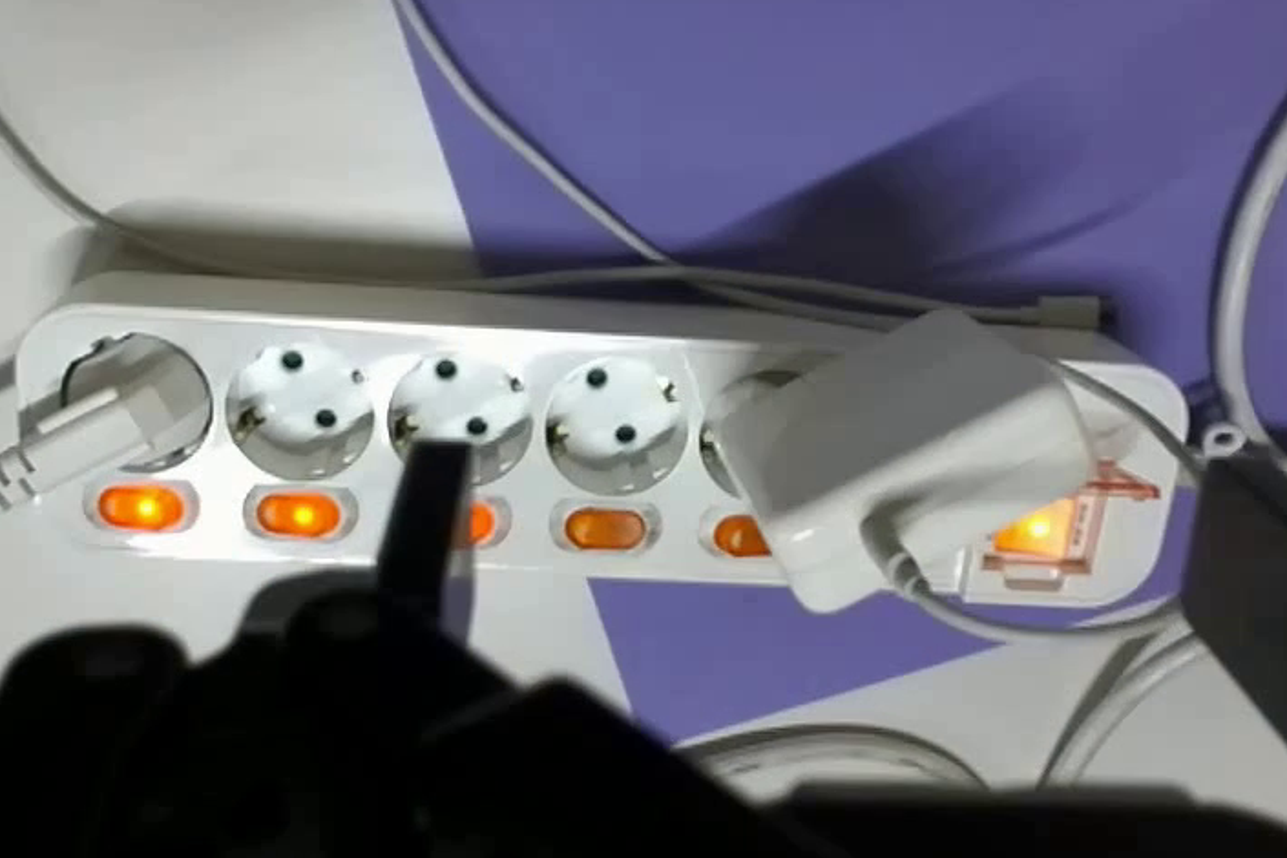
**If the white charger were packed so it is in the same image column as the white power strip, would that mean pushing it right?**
No

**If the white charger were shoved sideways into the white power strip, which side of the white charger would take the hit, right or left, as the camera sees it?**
Left

